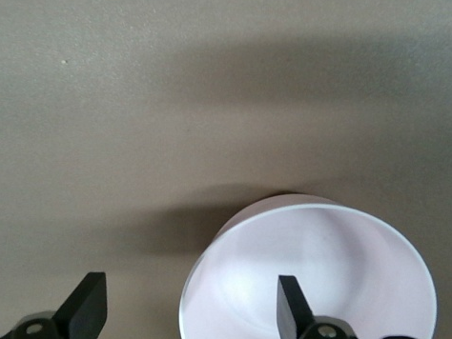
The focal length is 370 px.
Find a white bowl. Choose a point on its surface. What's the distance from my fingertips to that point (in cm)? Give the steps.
Where the fingertips would meet: pixel (191, 302), depth: about 16.4 cm
White bowl: pixel (360, 273), depth: about 20.2 cm
Forward = object depth - fingertip depth = 20.2 - 16.4 = 3.8 cm
Right of the fingertips: about 9.1 cm
Down from the fingertips: about -0.1 cm
Distance = sqrt(forward^2 + right^2 + down^2) = sqrt(3.8^2 + 9.1^2 + (-0.1)^2) = 9.9 cm
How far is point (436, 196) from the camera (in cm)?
19.5
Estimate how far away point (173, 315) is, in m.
0.22
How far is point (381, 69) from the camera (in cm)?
17.9
